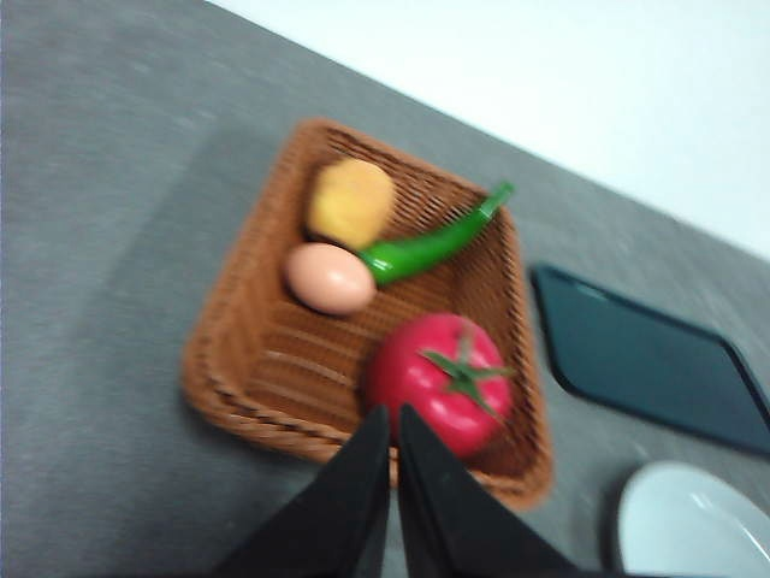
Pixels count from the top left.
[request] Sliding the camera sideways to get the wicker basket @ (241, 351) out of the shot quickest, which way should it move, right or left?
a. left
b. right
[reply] b
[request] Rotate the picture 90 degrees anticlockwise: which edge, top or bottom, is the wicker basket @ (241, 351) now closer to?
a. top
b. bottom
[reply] b
